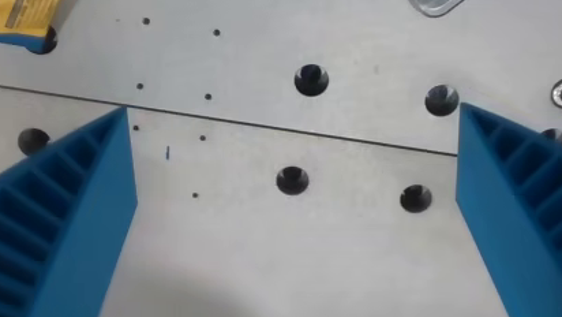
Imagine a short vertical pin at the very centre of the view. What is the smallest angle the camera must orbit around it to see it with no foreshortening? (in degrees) roughly 61°
